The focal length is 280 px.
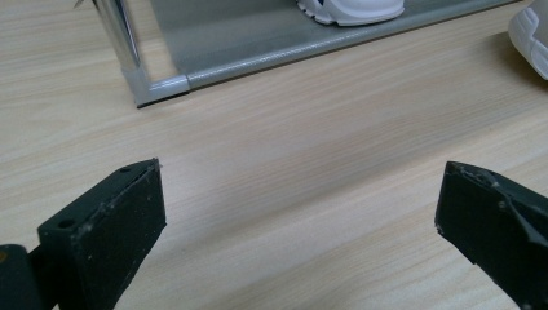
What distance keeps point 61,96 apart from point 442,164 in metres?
0.251

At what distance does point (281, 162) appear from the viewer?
6.53 inches

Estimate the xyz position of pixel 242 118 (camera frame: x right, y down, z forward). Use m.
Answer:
(-0.021, -0.024, 0.183)

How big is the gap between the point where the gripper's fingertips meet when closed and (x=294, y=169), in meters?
0.050

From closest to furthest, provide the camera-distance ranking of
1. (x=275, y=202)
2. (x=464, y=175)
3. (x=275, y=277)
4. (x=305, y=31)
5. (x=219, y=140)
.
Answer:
(x=464, y=175), (x=275, y=277), (x=275, y=202), (x=219, y=140), (x=305, y=31)

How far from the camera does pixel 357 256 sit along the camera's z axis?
0.137 meters

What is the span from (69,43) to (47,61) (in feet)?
0.077

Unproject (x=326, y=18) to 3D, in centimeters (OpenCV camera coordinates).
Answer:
(4.3, -11.4, 23.3)

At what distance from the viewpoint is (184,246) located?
13.7 centimetres

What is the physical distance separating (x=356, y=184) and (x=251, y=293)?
0.080 metres

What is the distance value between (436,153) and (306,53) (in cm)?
11.4

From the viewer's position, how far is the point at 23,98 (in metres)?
0.186

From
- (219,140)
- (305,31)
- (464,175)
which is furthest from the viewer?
(305,31)

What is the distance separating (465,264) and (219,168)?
0.447 ft

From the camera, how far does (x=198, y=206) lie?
149 mm

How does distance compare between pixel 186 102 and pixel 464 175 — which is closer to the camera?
pixel 464 175

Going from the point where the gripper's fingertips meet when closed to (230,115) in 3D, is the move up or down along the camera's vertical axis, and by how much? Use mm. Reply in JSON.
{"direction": "up", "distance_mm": 33}

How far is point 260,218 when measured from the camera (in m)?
0.146

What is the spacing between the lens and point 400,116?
18.9cm

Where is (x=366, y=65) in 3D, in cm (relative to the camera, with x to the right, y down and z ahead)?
(7.1, -7.0, 21.6)

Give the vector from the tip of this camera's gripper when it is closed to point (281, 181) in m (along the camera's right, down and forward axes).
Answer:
(-0.006, 0.007, 0.045)

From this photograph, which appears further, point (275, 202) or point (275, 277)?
point (275, 202)

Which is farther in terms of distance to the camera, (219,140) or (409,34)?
(409,34)

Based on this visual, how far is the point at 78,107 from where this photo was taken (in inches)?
7.23

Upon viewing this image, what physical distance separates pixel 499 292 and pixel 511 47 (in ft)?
0.692

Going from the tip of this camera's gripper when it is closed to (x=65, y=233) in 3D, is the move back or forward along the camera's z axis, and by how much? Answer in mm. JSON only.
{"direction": "back", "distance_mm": 57}

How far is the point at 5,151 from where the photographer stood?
0.164 meters
